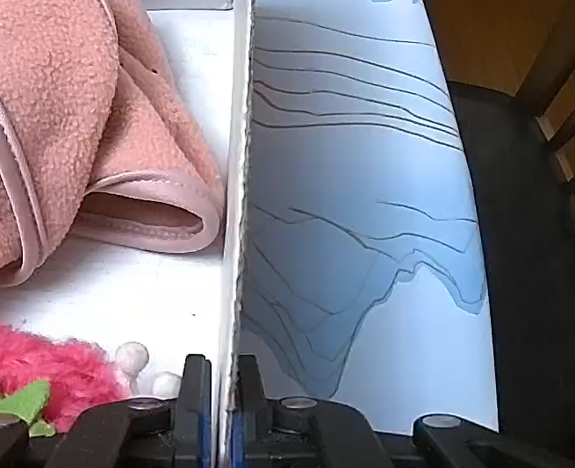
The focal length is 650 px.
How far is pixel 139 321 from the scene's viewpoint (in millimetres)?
177

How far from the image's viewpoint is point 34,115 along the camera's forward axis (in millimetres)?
155

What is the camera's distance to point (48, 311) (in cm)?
17.8

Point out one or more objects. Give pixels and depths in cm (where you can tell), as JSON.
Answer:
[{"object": "red box", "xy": [242, 119]}, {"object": "pink cloth", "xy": [40, 103], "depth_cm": 15.7}]

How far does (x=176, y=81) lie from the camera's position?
0.208 metres

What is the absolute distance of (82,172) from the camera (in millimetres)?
163

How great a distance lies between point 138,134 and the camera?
0.568 feet

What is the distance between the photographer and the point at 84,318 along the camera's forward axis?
0.583 ft

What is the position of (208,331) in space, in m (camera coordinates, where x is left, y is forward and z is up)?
(0.022, 0.176, -0.027)

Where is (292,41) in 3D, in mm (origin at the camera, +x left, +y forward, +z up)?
(-2, 224, 69)

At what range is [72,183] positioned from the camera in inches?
6.37
